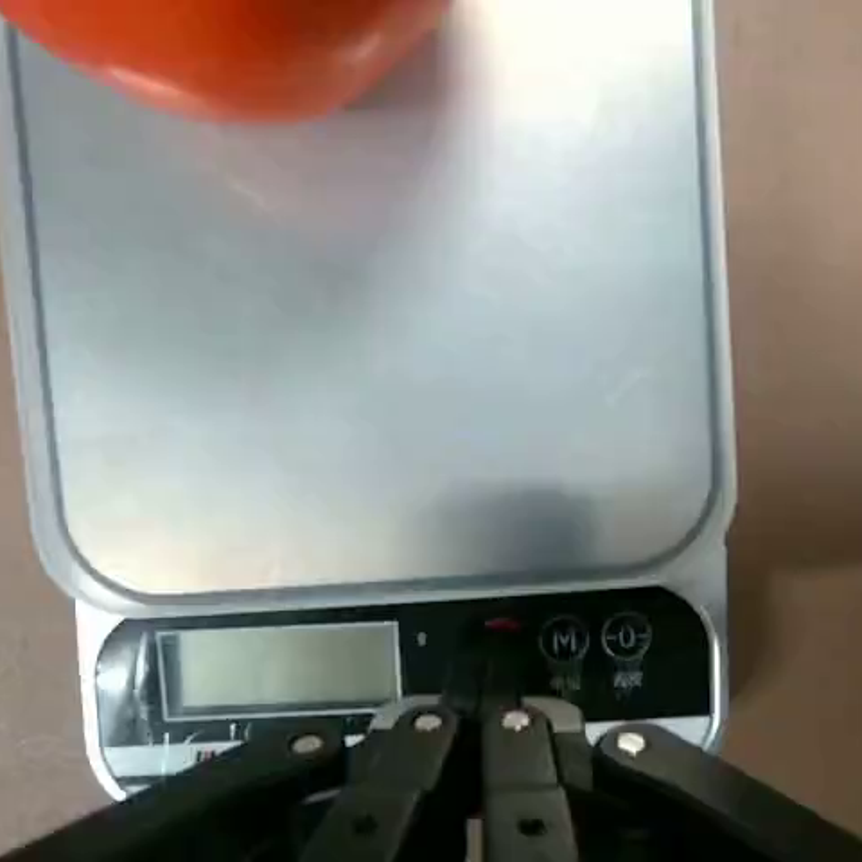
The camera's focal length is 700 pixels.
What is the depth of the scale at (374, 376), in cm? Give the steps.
Actual size ≈ 14.6 cm
Opposite edges: (20, 402), (728, 368)
Apparent size = √((728 − 20)² + (402 − 368)²) = 709 px
Depth = focal length × actual size ÷ apparent size = 700 × 14.6 ÷ 709 = 14.4 cm
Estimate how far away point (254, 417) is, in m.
0.14
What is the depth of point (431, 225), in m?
0.14
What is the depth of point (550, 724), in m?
0.11
